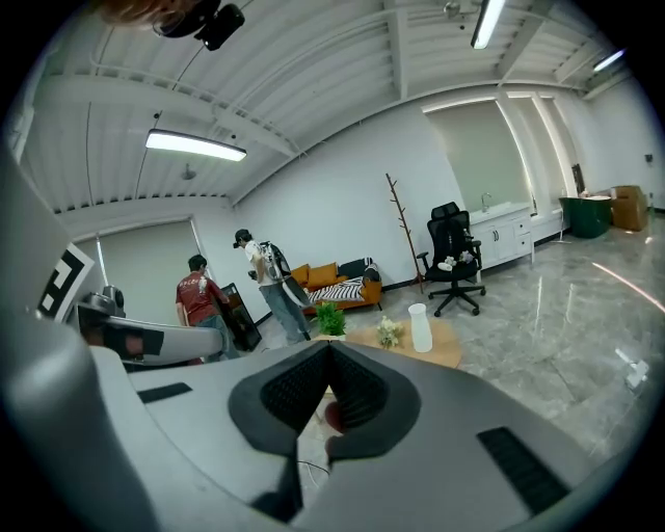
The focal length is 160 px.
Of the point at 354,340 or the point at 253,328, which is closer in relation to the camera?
the point at 354,340

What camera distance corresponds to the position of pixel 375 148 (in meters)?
2.009

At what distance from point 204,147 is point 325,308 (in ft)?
6.608

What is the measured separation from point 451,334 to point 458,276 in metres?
0.778

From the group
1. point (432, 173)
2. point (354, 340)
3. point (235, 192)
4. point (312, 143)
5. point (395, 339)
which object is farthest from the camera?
point (235, 192)

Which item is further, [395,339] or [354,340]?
[354,340]

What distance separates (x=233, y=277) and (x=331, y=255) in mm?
2107

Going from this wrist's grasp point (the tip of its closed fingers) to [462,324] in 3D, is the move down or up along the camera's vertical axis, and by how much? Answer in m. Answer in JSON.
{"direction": "down", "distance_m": 0.496}

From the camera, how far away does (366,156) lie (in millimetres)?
2095

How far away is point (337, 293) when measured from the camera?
221.2 cm

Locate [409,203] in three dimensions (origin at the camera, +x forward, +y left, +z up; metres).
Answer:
(2.064, -1.165, 0.904)

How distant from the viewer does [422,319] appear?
624mm

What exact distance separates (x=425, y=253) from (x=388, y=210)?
0.944 m

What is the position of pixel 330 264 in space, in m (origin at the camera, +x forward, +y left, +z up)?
(2.712, -0.016, 0.011)

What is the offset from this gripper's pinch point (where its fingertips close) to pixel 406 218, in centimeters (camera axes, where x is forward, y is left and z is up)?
(203.2, -114.0, 73.9)

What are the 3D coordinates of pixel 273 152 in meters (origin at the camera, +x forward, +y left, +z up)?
(2.296, 0.971, 1.955)

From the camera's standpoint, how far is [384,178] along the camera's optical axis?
6.878 feet

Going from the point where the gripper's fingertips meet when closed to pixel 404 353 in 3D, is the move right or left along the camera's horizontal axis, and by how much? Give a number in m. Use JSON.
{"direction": "right", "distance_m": 0.385}

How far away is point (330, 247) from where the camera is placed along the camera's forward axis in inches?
106.57

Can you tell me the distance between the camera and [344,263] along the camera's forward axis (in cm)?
268.4

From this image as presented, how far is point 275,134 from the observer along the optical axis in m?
1.910

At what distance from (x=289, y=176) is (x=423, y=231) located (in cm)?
247.5

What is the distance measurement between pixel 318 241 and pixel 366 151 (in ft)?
5.509

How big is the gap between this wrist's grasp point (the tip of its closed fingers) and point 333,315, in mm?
843

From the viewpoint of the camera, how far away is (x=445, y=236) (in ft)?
5.032

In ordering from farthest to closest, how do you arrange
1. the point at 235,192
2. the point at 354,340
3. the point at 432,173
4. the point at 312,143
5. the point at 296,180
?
the point at 235,192 → the point at 296,180 → the point at 312,143 → the point at 432,173 → the point at 354,340
